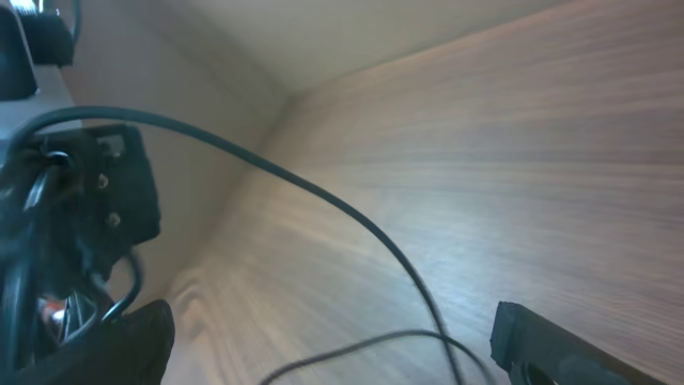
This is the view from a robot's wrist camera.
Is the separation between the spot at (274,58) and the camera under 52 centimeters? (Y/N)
N

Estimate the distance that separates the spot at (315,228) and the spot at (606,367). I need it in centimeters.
They're about 49.4 centimeters apart.

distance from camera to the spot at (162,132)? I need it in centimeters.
The spot at (162,132) sits about 86.0 centimeters away.

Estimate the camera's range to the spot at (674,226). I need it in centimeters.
Estimated at 22.8 centimeters.

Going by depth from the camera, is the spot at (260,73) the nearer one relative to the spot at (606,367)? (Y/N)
N

